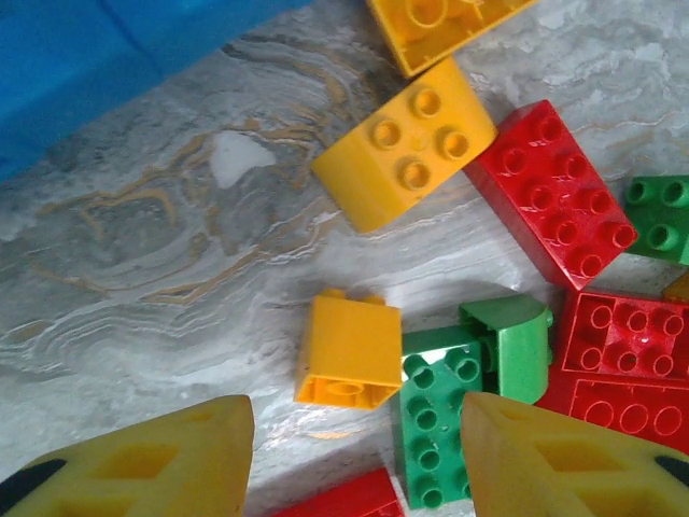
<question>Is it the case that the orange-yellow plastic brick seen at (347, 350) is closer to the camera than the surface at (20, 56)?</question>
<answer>no</answer>
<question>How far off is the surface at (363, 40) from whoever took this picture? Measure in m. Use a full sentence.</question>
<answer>From the viewpoint of this photo, the surface at (363, 40) is 0.15 metres away.</answer>
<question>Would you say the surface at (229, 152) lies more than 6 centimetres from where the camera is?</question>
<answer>yes</answer>
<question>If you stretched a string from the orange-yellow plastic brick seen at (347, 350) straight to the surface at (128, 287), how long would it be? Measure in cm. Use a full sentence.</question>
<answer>The vector from the orange-yellow plastic brick seen at (347, 350) to the surface at (128, 287) has a length of 8 centimetres.</answer>
